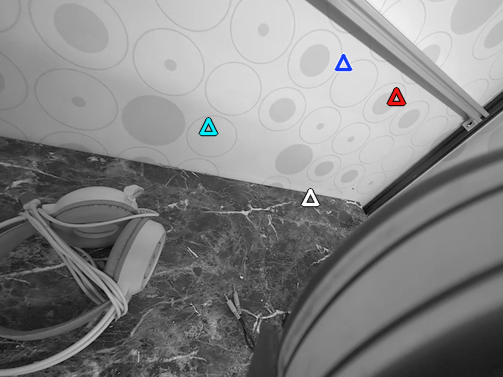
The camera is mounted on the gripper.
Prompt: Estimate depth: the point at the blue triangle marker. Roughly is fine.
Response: ~469 millimeters

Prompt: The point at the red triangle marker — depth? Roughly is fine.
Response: ~552 millimeters

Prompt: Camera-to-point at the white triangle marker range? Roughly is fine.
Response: ~758 millimeters

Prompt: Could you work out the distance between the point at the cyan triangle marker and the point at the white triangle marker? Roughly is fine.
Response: ~381 millimeters

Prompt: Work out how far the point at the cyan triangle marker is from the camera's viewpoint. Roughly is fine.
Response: ~531 millimeters

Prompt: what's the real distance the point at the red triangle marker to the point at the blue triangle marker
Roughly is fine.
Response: ~184 millimeters

